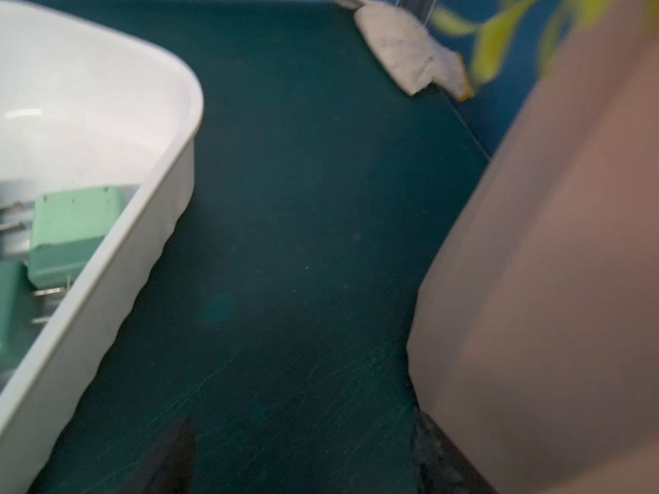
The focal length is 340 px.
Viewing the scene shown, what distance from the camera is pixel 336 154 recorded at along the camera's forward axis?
0.278 metres

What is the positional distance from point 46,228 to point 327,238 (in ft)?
0.523

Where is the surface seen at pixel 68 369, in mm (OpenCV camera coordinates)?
(-102, 45, 123)

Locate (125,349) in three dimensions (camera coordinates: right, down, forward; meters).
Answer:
(-0.103, 0.048, 0.162)

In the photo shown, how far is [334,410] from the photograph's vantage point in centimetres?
17.6

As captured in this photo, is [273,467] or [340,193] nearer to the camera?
[273,467]

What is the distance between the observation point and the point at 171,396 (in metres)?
0.157

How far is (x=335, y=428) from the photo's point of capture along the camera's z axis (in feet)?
0.563

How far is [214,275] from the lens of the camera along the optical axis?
0.640 feet

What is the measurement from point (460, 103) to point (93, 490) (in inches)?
15.41

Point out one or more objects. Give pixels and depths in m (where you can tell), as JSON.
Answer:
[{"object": "white cloth", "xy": [404, 49], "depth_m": 0.351}, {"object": "flower pot", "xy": [625, 275]}, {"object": "white box", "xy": [126, 254]}]

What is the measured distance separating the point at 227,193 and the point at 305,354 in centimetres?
11.3

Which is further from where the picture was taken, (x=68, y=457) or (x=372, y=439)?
(x=372, y=439)

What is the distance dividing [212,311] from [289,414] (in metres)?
0.065

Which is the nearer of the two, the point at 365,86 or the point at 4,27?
the point at 4,27

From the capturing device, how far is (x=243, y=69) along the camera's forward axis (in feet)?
1.000

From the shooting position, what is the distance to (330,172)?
0.265m

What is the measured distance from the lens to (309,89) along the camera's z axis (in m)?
0.313
